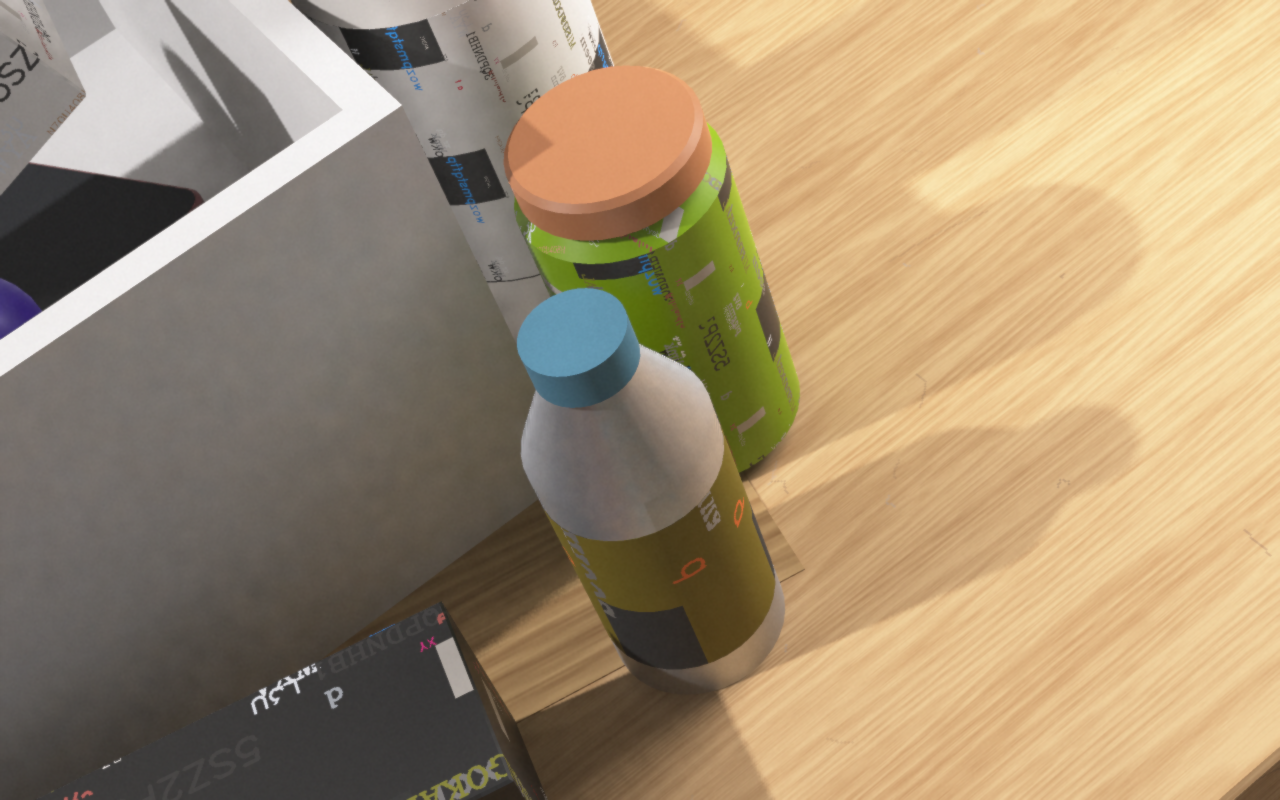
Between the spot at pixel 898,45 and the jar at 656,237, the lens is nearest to the jar at 656,237.
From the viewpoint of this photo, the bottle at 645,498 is 0.53 metres away.
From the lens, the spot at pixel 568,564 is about 0.65 metres away.
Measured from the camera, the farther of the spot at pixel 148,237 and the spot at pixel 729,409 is the spot at pixel 148,237.
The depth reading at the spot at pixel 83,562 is 0.57 metres.
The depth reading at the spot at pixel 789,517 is 0.64 metres.
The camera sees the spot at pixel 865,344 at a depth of 0.68 metres.
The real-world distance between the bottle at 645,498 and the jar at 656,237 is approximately 0.08 metres.
